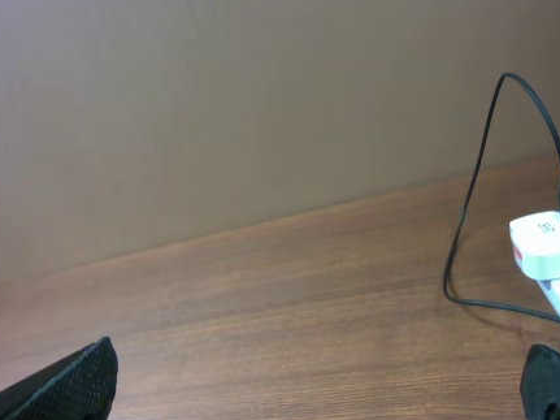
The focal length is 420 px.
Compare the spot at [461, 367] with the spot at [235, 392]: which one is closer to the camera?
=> the spot at [461, 367]
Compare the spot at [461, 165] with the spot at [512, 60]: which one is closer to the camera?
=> the spot at [512, 60]
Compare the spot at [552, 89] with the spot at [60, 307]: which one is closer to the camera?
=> the spot at [552, 89]
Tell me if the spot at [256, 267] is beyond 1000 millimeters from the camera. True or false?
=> false
